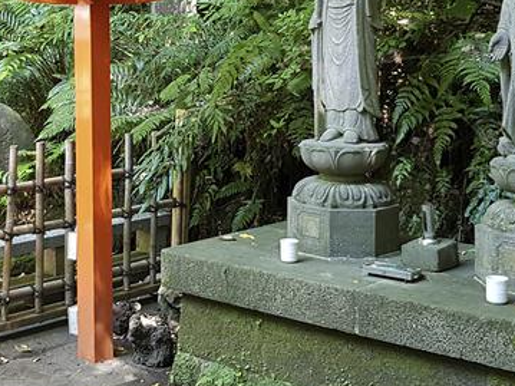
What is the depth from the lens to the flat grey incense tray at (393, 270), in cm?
450.0
